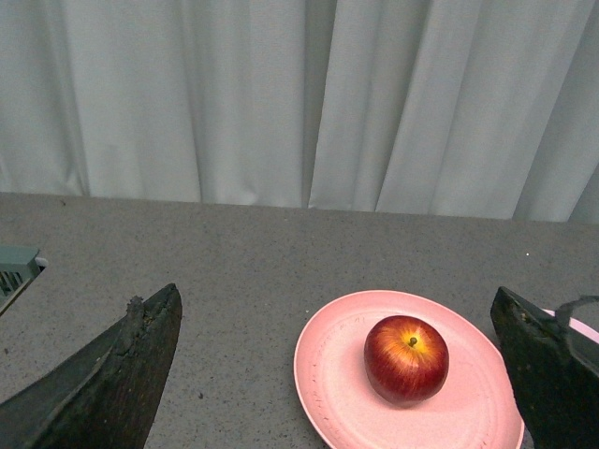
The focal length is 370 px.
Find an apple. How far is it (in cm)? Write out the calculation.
Position in the image: (406, 354)
Endpoints: (406, 315), (406, 405)
Span in the image = 405 - 315 = 90 px
Actual span ≈ 8.2 cm
Depth = focal length × actual span / span in the image = 370 × 8.2 / 90 = 33.7 cm
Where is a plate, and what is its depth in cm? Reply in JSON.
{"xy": [473, 413], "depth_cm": 36.8}
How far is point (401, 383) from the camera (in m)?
0.33
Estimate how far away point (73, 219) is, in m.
0.62
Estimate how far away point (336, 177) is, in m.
0.66
